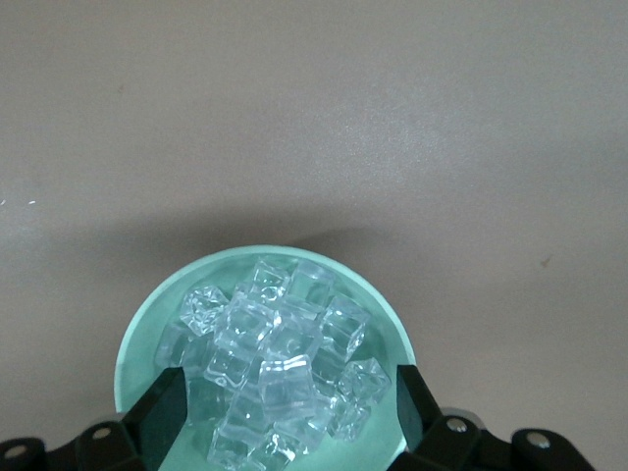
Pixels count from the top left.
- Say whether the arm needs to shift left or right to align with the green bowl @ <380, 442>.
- right
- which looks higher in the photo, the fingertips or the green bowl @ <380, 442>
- The fingertips are higher in the photo.
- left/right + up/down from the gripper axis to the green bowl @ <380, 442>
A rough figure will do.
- The gripper should go 0.04 m right and 0.04 m down.
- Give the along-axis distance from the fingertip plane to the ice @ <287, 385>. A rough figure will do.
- Around 0.03 m forward.
